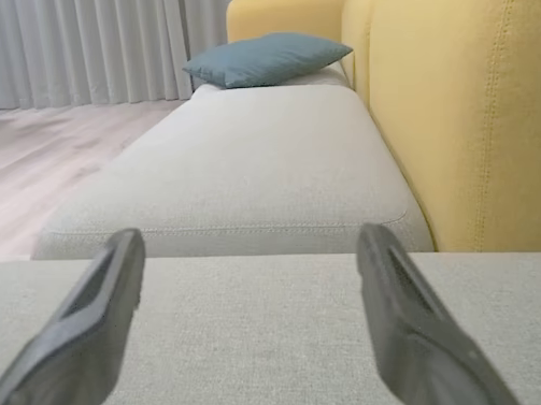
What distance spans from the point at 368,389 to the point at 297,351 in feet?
0.182

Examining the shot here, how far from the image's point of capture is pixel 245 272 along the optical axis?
1.574 ft

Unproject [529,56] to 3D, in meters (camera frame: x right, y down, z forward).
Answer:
(0.261, -0.148, 0.545)

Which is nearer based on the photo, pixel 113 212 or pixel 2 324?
pixel 2 324

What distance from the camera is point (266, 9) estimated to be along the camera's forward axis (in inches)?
112.94

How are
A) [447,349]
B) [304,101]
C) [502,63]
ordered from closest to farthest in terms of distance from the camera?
1. [447,349]
2. [502,63]
3. [304,101]

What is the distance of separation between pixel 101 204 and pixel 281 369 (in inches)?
19.78

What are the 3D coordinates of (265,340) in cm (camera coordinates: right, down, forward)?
(-0.4, 9.5, 36.6)

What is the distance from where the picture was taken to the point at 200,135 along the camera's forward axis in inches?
41.60

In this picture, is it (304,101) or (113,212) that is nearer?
(113,212)

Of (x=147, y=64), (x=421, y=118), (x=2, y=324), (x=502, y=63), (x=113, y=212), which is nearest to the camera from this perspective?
(x=2, y=324)

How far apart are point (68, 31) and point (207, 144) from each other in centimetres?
342.2

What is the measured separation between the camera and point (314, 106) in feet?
4.249

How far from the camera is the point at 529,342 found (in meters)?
0.355

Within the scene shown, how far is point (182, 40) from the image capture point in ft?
12.499

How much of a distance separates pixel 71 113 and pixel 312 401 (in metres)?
3.760

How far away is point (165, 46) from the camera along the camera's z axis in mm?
3839

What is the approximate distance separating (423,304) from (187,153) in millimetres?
878

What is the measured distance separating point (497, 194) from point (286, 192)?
0.882 ft

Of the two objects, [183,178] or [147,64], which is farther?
[147,64]

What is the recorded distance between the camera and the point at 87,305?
0.088 m

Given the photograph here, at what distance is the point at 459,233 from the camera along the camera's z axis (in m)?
0.659

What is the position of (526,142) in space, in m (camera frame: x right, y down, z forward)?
(0.270, -0.064, 0.571)
